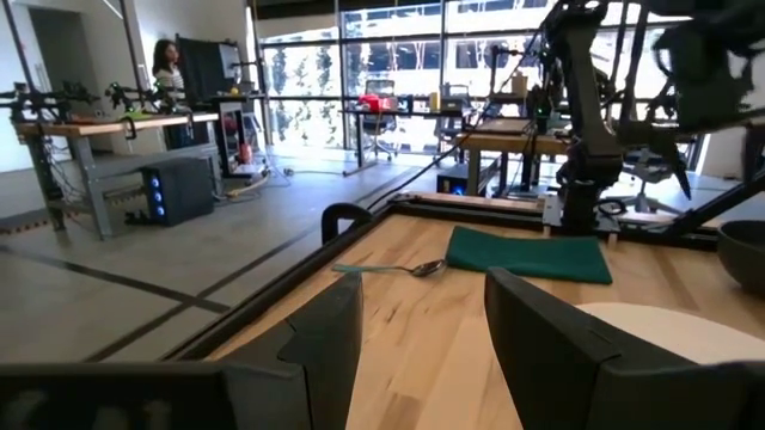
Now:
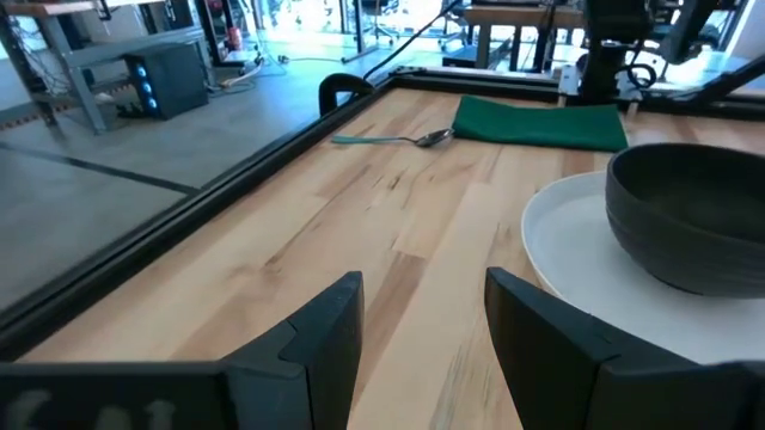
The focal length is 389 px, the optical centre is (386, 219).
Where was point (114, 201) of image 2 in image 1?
[106, 308]
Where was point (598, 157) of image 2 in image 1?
[584, 288]
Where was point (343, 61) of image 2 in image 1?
[344, 174]
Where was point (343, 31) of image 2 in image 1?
[345, 147]
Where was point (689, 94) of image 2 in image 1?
[661, 227]
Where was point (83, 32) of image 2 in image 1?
[107, 146]
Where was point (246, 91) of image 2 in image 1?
[251, 201]
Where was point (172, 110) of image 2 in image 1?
[178, 218]
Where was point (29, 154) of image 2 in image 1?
[30, 259]
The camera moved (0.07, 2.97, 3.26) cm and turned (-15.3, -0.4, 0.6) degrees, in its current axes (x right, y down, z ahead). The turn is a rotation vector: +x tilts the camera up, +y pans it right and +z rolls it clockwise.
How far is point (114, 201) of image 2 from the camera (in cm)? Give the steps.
Match in image 1: (106, 308)
Lens distortion: small
Without the rotation = (106, 308) rotated by (15.3, 0.4, -0.6) degrees = (117, 205)
Disparity in y = 205 - 201 = 4 px, too small to triangulate
Depth by eye ≈ 212.2 cm
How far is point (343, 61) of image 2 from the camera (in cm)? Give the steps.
Match in image 1: (344, 174)
Lens distortion: small
Without the rotation = (344, 174) rotated by (15.3, 0.4, -0.6) degrees = (343, 63)
Disparity in y = 63 - 61 = 2 px, too small to triangulate
Depth by eye ≈ 449.7 cm
